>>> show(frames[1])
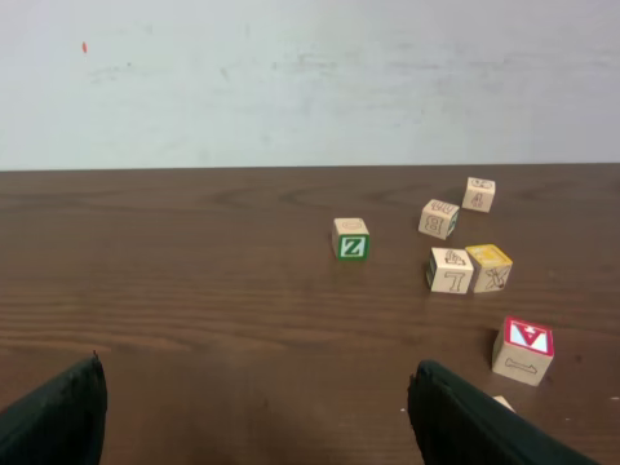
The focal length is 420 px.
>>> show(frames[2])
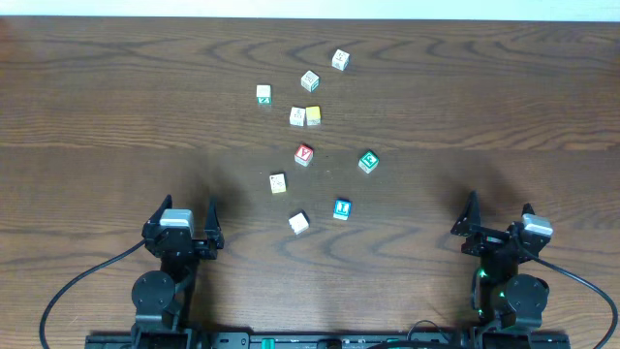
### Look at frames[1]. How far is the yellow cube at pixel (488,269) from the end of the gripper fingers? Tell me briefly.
32.8 centimetres.

